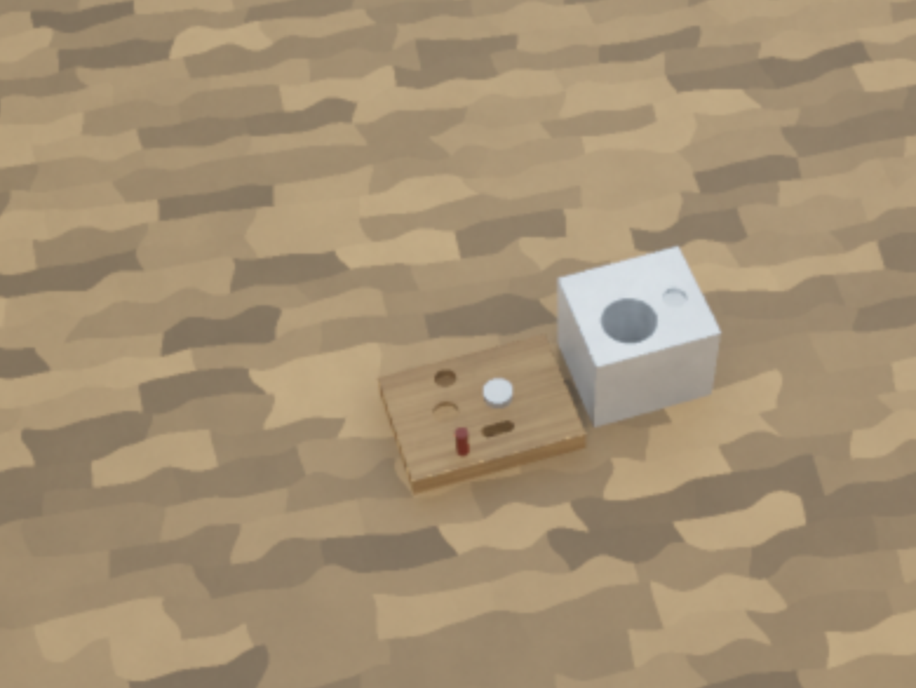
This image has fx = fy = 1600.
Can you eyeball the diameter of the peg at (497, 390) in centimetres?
1.8 centimetres.
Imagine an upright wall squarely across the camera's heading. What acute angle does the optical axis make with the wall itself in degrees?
37 deg.
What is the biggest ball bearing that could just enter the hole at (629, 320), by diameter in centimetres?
3.5 centimetres.
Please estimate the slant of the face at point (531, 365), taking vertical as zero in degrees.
90 deg.
